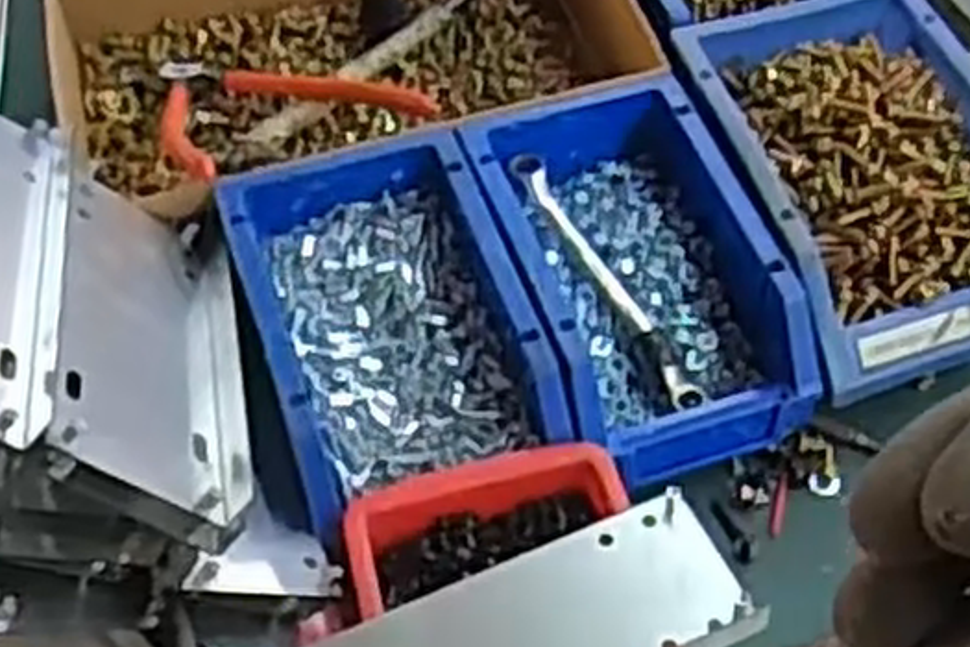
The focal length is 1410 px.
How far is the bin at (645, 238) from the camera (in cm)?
59.0
